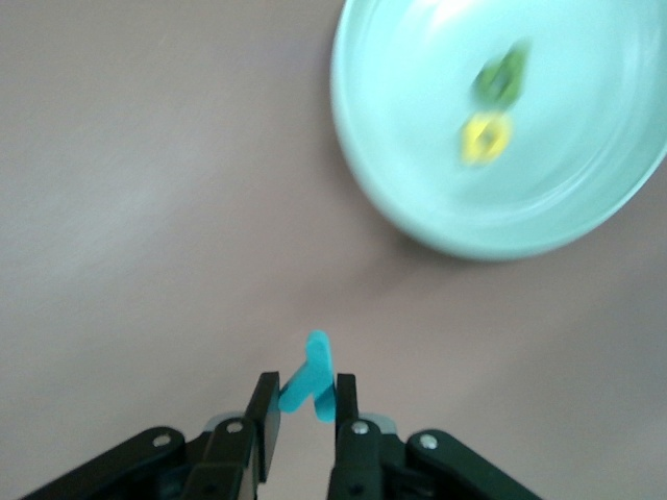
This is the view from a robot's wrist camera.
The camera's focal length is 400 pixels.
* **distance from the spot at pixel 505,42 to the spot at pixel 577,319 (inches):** 7
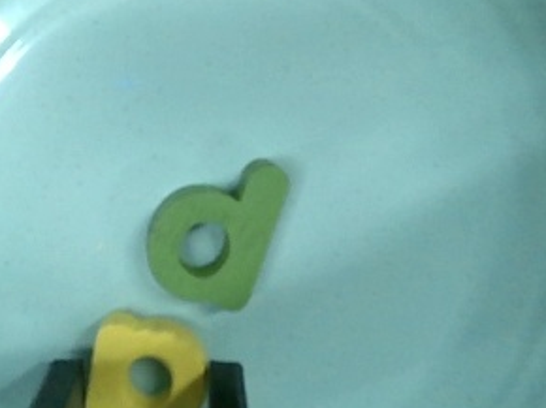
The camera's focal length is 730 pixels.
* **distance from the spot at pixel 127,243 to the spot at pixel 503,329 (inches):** 3
